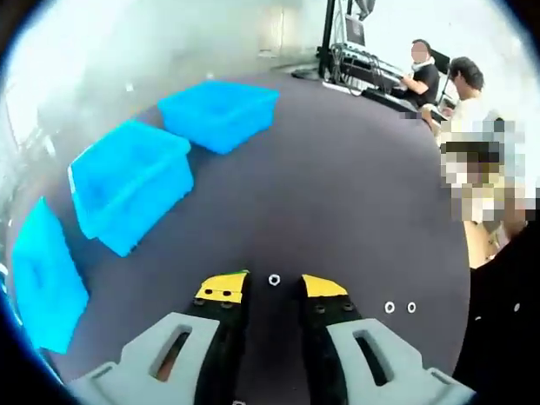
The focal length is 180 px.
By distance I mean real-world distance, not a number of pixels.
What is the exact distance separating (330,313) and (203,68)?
2.147 feet

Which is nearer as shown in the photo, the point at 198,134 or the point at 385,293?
the point at 385,293

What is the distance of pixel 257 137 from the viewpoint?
9.55 inches

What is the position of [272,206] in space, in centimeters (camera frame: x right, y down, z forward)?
(0.2, 0.4, 16.9)

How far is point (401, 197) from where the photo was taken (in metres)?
0.18

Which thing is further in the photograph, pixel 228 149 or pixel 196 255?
pixel 228 149

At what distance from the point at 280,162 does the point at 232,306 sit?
168mm

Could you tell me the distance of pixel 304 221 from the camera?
6.28 inches

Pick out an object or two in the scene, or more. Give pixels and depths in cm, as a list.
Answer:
- small washer (273,280): 12.6 cm
- dark tabletop (338,195): 18.1 cm

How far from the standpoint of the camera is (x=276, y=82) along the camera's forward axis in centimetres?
44.4

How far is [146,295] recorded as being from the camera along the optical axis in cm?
10.7

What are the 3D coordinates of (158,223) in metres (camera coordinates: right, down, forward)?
(-0.104, 0.021, 0.149)

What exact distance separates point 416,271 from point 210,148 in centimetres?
27.0

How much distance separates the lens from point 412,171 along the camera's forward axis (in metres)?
0.22

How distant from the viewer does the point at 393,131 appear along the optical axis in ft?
0.99

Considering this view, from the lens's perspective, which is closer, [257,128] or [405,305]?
[405,305]

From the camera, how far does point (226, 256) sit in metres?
0.14

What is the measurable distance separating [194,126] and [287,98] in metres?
0.24
